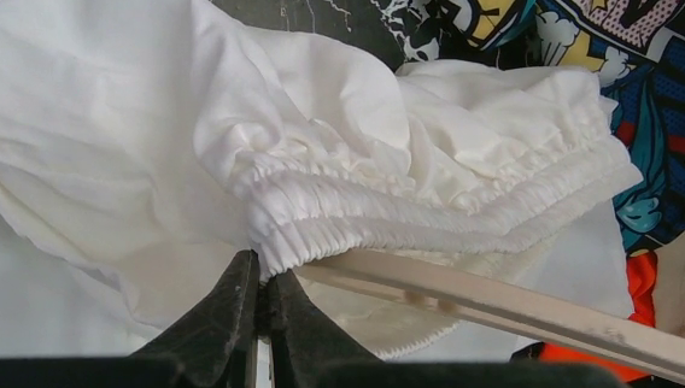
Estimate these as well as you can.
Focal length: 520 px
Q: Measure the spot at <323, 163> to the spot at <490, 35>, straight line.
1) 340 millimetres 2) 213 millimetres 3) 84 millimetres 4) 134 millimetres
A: 2)
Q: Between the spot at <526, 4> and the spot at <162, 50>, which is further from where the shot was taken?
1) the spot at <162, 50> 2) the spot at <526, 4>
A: 2)
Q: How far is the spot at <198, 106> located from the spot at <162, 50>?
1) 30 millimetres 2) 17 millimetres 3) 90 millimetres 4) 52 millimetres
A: 1)
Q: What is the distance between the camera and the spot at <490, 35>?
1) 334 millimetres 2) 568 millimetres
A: 1)
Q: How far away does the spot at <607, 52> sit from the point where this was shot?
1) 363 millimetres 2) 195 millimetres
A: 1)
